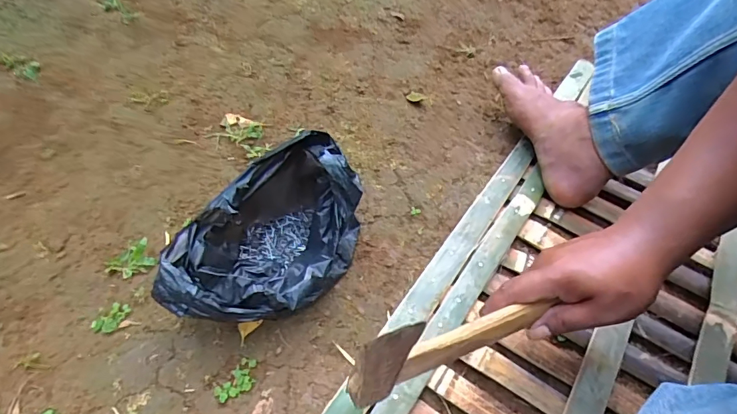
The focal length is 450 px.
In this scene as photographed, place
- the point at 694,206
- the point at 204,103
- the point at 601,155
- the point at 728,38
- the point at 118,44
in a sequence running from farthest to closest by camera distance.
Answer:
1. the point at 118,44
2. the point at 204,103
3. the point at 601,155
4. the point at 728,38
5. the point at 694,206

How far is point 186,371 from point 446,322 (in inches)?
10.23

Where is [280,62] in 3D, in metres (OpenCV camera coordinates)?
(-0.148, -0.243, 0.757)

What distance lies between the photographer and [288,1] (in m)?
0.89

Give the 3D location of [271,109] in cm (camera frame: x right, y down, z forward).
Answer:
(-14.6, -14.6, 67.3)

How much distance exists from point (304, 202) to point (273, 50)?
1.198 ft

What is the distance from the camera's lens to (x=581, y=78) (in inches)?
29.33

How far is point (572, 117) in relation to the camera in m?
0.55

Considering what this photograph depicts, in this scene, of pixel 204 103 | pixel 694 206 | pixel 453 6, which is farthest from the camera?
pixel 453 6

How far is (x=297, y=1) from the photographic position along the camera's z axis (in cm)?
88.0

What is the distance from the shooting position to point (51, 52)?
74.3 centimetres

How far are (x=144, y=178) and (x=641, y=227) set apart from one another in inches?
21.88

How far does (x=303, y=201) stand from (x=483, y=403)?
290 millimetres

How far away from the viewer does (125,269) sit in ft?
1.64

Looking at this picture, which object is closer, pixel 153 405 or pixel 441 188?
pixel 153 405

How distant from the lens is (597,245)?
1.225 ft

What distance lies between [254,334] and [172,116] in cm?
37.5

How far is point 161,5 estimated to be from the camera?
0.86 metres

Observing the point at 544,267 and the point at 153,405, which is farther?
the point at 153,405

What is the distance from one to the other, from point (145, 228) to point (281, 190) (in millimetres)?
173

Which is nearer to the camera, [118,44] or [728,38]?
[728,38]

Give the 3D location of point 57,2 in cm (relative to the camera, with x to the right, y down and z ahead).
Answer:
(-57.7, -37.9, 83.4)

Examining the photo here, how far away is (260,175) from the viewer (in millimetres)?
465
